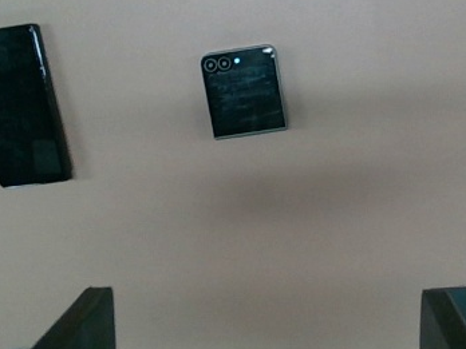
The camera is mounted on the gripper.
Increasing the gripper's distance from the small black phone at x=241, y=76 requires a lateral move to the right.
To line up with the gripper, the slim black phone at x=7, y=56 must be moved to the right in this image.
